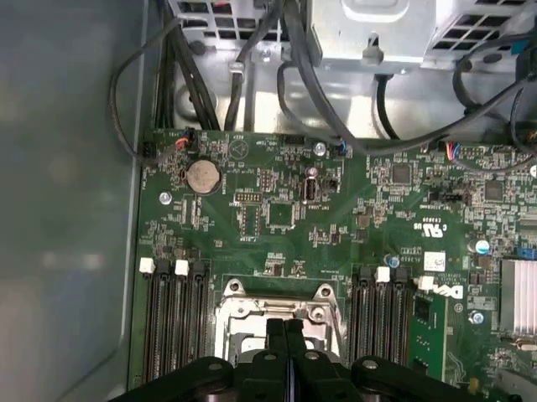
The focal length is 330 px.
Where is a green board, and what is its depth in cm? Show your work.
Position in the image: (411, 207)
Edges: (139, 207), (500, 280)
Size in the image = √((500 − 139)² + (280 − 207)²) = 368 px
Physical size ≈ 22.8 cm
Distance = focal length × physical size / size in the image = 330 × 22.8 / 368 = 20.4 cm
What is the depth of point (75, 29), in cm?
13.8
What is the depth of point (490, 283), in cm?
20.3
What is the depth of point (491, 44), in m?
0.198
